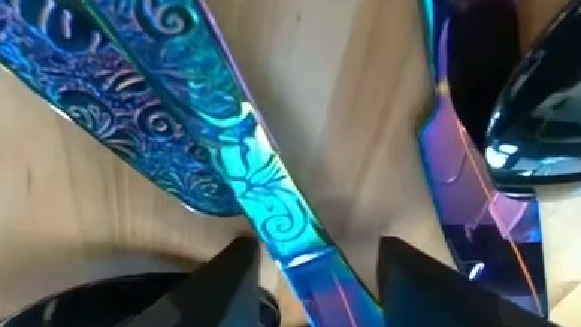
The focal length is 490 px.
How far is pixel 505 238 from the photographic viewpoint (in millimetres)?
102

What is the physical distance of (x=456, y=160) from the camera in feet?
0.29

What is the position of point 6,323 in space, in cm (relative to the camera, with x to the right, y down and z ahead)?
(-6.2, 3.5, 10.3)

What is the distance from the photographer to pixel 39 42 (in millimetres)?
63

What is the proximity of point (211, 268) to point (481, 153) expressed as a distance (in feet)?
0.17

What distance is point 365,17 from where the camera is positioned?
0.07 meters

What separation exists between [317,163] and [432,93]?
24mm

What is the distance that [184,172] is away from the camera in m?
0.08

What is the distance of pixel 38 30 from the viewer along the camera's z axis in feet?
0.20

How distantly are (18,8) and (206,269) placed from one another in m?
0.05

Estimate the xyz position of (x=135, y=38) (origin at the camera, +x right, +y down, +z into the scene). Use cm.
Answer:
(-2.1, -1.6, 6.4)

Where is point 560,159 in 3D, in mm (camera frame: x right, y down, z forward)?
(47, -1, 87)

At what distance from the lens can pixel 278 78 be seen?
0.254 ft

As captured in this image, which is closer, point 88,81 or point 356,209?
point 88,81

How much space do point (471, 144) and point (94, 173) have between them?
6.6 centimetres

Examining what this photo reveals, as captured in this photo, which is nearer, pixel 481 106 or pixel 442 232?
pixel 481 106

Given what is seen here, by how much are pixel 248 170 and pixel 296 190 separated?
11 millimetres

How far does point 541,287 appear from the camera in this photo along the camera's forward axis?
0.378 feet

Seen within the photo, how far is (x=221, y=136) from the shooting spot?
0.08 metres

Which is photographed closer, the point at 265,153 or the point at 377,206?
the point at 265,153

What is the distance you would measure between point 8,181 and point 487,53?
8.3 centimetres
